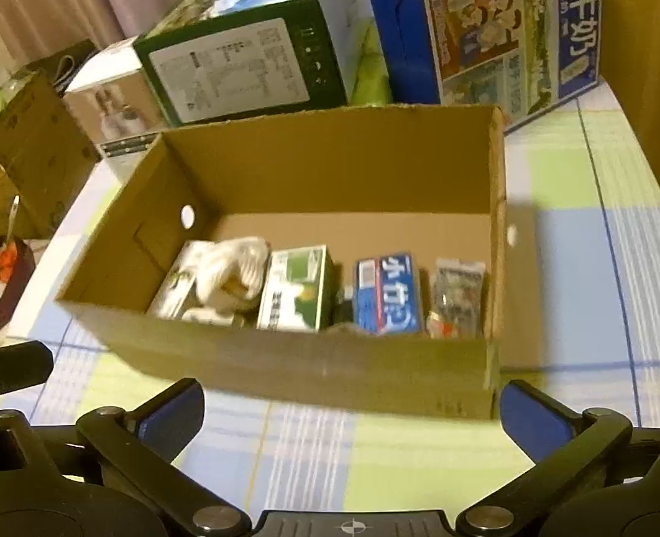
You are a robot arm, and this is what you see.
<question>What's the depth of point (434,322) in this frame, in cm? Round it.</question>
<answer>Maybe 36 cm.</answer>
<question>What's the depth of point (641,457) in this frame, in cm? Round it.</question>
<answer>Maybe 7 cm.</answer>
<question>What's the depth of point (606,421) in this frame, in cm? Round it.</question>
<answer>Maybe 8 cm.</answer>
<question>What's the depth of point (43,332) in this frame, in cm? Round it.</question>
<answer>Maybe 51 cm.</answer>
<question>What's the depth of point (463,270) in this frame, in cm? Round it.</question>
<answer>Maybe 38 cm.</answer>
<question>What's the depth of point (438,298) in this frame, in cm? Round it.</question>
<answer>Maybe 37 cm.</answer>
